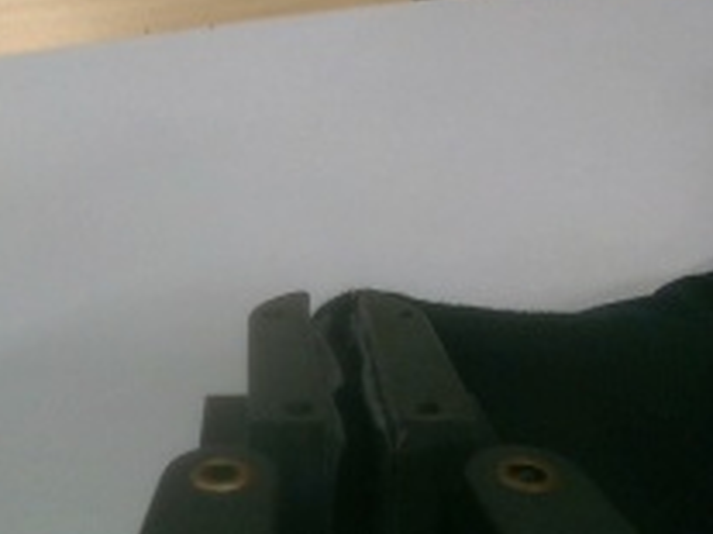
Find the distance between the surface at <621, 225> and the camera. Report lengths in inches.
11 in

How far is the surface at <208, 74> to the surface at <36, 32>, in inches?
3 in

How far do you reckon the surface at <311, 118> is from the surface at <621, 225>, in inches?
5 in

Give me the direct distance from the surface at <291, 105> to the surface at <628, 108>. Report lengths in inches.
6 in

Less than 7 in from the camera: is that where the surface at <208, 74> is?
Nope

